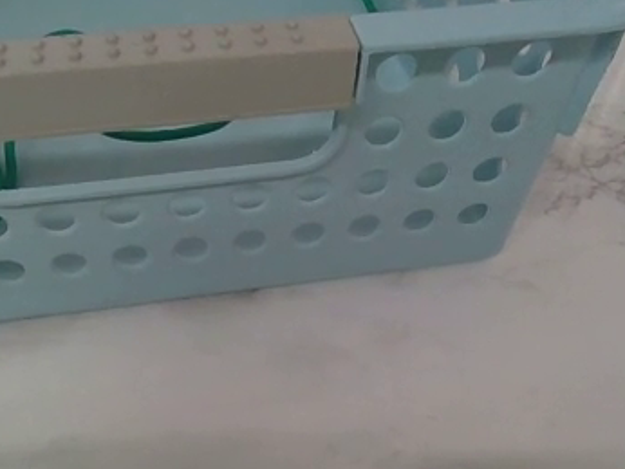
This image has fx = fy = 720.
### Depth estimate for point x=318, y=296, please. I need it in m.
Approximately 0.198 m

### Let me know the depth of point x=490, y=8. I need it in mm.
Approximately 140 mm

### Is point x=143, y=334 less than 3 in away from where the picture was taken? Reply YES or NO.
NO

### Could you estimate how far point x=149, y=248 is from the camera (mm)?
Approximately 169 mm

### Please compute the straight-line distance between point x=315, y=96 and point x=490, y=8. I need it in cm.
Approximately 3.7 cm

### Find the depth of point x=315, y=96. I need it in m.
Approximately 0.134 m

